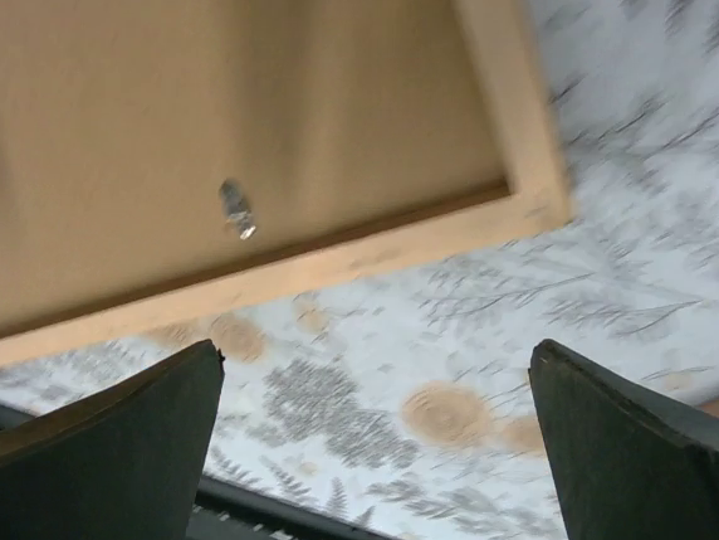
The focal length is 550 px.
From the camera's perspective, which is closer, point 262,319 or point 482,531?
point 262,319

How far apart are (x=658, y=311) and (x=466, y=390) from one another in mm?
86

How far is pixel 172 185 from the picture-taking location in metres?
0.222

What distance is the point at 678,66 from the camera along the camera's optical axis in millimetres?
157

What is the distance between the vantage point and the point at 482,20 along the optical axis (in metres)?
0.163

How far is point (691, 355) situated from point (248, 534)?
283 millimetres

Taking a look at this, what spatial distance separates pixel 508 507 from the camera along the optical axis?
275 millimetres

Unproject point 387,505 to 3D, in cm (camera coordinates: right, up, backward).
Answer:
(1.6, -13.1, -29.9)

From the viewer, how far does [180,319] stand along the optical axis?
0.806 ft

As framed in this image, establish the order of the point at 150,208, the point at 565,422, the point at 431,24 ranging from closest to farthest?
the point at 565,422, the point at 431,24, the point at 150,208

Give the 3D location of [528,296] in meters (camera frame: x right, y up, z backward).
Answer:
(0.066, -0.010, -0.209)

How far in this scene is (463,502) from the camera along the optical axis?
282 mm

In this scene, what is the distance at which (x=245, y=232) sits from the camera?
223mm

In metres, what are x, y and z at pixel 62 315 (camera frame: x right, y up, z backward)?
(-0.150, -0.023, -0.277)

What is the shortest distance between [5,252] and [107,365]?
0.075 m

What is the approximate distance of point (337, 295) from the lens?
232 millimetres

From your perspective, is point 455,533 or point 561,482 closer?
point 561,482

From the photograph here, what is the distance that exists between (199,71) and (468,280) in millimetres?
125

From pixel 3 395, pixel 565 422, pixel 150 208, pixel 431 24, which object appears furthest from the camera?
pixel 3 395

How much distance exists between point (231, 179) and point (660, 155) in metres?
0.152

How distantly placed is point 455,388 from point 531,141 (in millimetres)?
117

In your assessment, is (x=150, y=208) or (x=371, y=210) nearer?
(x=371, y=210)

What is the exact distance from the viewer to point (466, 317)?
0.221 m
